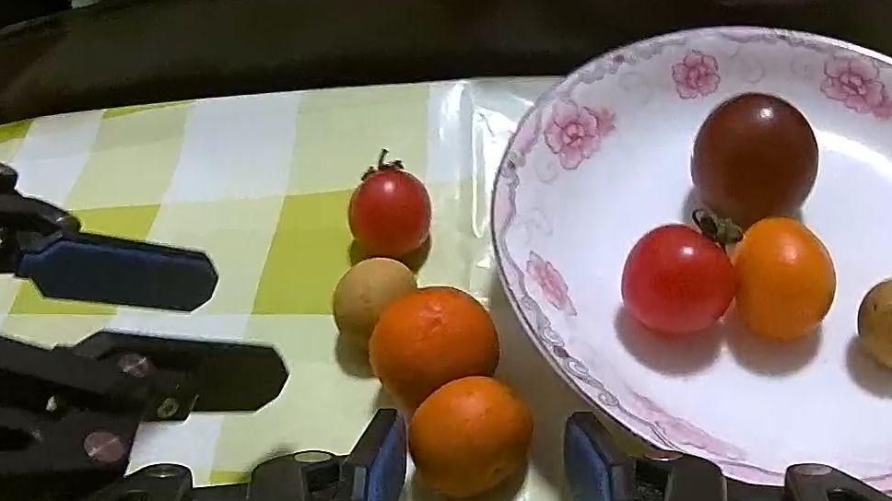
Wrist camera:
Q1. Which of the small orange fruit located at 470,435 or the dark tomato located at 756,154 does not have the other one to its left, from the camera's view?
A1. The small orange fruit

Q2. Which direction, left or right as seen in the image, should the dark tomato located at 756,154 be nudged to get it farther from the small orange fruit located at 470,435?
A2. Right

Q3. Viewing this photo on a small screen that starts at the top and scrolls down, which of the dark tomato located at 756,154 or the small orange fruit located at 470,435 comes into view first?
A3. The dark tomato

